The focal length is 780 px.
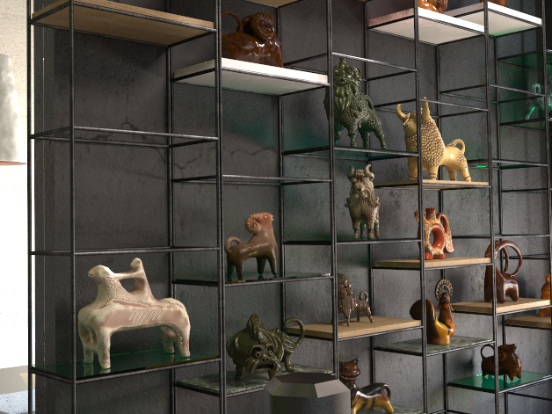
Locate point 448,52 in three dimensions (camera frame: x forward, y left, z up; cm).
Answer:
(367, -82, 73)

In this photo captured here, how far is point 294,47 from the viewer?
2.99 m

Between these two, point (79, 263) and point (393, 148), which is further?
point (393, 148)

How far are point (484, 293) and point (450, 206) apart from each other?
43 centimetres

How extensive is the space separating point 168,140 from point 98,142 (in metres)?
0.26

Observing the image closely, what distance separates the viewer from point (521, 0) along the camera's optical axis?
13.5ft

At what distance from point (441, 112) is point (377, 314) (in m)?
1.02

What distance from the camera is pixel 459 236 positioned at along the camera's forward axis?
11.5ft

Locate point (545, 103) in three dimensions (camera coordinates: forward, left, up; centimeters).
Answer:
(373, -130, 50)

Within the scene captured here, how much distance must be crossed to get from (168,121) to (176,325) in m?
0.69

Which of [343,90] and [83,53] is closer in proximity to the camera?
[83,53]

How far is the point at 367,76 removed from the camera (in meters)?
3.26

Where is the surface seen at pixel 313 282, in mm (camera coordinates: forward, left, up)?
(3023, -145, -293)

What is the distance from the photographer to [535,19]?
3.71m

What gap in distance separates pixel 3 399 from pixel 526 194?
2.86 metres

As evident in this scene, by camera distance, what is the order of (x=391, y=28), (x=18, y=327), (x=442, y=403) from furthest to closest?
(x=442, y=403) → (x=391, y=28) → (x=18, y=327)

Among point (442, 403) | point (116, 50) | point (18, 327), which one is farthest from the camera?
point (442, 403)

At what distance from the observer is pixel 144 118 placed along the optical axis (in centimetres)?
253

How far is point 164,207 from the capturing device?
257cm

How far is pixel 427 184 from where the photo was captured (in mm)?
3081

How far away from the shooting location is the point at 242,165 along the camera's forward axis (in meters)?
2.80

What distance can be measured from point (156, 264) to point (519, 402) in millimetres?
2316

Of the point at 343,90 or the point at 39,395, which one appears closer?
the point at 39,395
